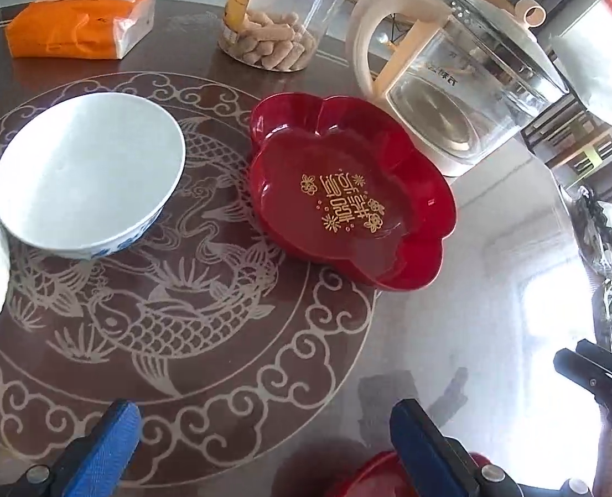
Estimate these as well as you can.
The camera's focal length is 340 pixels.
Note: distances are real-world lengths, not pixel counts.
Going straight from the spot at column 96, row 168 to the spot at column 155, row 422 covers 16.6 centimetres.
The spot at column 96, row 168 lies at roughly 18.9 centimetres from the camera.
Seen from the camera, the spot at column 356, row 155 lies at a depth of 30.0 centimetres.
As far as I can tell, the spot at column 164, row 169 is 17.6 centimetres from the camera.
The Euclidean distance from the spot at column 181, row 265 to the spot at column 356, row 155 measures 18.2 centimetres.
